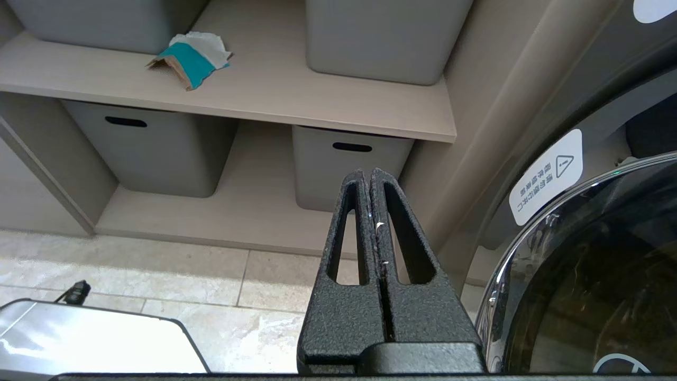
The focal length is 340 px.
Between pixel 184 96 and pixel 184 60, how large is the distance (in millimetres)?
61

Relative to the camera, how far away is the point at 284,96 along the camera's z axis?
567 mm

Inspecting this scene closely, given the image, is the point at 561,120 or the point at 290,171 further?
the point at 290,171

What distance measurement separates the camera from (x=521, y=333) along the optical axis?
0.36m

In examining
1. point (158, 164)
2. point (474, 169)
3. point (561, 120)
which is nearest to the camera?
point (561, 120)

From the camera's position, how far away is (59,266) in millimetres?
800

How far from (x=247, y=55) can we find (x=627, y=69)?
21.90 inches

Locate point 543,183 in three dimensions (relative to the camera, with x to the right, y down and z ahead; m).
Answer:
(0.177, -0.008, 0.296)

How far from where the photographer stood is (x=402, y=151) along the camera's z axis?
0.74 metres

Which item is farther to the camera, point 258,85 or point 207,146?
point 207,146

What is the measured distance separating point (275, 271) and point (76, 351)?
1.443 feet

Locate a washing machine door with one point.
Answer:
[598, 274]

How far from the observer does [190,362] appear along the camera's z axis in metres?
0.49

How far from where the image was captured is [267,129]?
1.09 m

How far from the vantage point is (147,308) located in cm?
76.4

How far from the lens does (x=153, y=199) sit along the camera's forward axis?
2.953 ft

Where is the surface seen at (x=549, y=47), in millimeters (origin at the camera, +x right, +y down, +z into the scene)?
(235, -164, 380)

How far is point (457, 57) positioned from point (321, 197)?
18.56 inches
